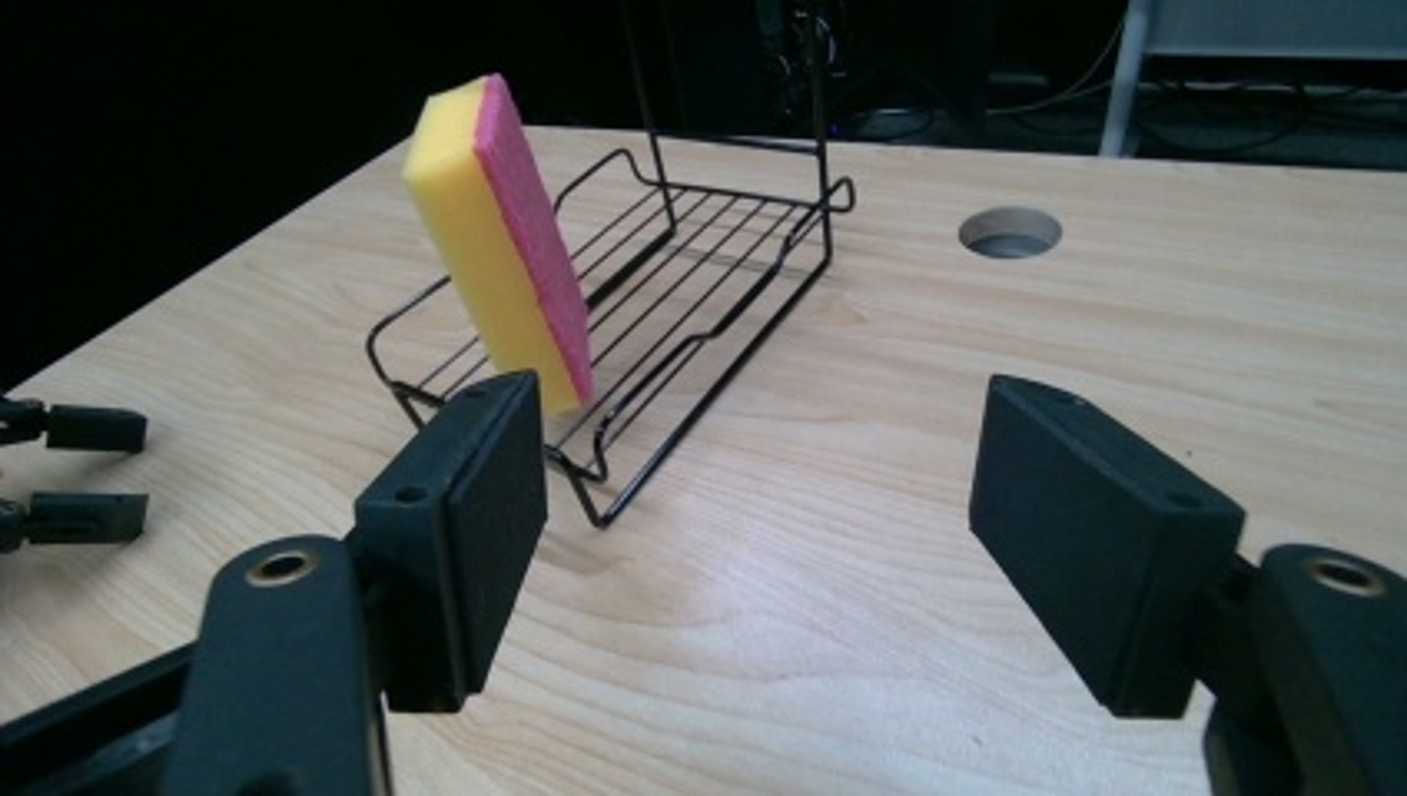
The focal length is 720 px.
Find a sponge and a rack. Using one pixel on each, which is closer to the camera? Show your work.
Sponge: pixel (499, 250), depth ≈ 23.4 cm
Rack: pixel (715, 250), depth ≈ 41.4 cm
Compare the depths: 23.4 < 41.4
Closer to the camera: sponge
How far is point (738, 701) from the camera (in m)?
0.225
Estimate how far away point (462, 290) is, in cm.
24.1
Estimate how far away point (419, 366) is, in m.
0.396
